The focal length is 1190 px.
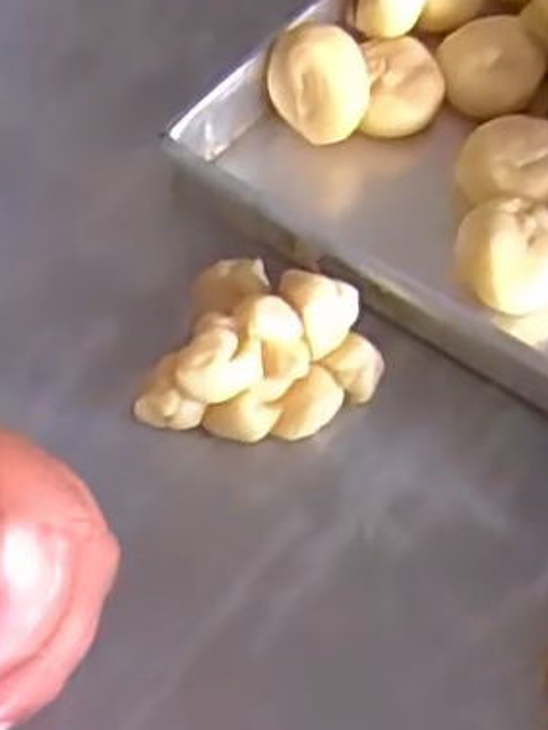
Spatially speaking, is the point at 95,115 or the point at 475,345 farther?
the point at 95,115

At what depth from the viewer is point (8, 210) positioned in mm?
409

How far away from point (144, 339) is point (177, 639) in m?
0.10

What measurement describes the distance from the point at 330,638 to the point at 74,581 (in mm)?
88

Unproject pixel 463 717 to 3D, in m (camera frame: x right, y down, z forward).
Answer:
(0.049, 0.090, 0.310)

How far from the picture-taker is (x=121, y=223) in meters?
0.41

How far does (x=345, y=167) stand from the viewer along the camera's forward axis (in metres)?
0.44

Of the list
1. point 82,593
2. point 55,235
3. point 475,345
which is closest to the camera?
point 82,593

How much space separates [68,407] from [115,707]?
0.09 m

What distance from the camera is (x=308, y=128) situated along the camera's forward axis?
419 mm

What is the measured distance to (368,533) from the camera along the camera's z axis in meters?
0.34

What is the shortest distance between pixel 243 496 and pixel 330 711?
0.07 meters

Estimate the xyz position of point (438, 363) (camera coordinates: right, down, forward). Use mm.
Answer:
(52, -1, 377)

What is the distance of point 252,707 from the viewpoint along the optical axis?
0.31 metres

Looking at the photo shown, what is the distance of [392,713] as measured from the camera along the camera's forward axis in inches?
12.18

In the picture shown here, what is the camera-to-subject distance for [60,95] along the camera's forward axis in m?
0.45

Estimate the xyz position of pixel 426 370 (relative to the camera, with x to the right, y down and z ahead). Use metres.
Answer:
(0.048, 0.002, 0.375)

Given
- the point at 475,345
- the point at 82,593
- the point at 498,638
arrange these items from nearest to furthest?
the point at 82,593 → the point at 498,638 → the point at 475,345

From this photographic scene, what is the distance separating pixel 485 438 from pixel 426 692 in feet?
0.27

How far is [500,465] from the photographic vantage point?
354 mm

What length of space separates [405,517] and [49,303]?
133 millimetres

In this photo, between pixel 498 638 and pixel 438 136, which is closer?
pixel 498 638

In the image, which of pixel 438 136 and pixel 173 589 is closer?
pixel 173 589
